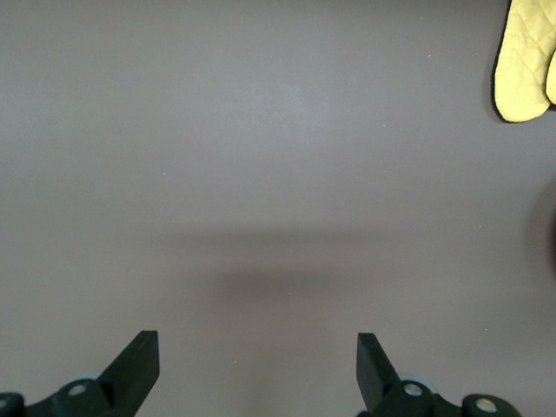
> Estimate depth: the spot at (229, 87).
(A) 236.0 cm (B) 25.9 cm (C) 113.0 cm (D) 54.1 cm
D
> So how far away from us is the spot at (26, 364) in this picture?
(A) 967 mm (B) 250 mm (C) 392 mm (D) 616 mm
D
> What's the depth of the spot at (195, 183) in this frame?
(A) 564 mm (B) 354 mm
A
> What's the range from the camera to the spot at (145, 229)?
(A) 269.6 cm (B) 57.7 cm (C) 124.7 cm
B
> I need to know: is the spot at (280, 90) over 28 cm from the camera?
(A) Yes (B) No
A
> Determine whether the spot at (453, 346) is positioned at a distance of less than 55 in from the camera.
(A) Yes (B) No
A
